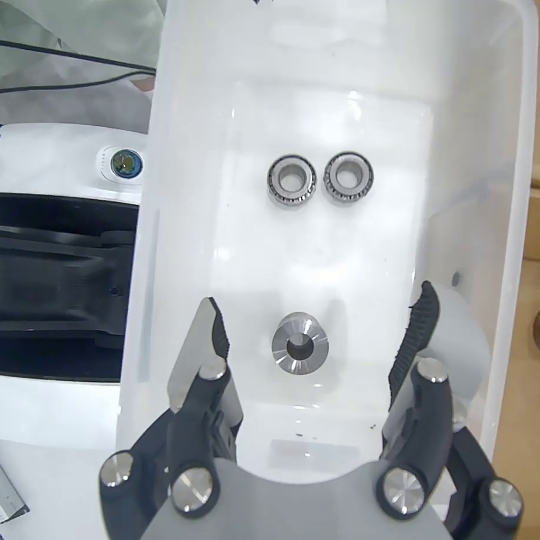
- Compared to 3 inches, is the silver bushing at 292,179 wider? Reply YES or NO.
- NO.
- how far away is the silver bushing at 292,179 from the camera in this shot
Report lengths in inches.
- About 8.6 inches.
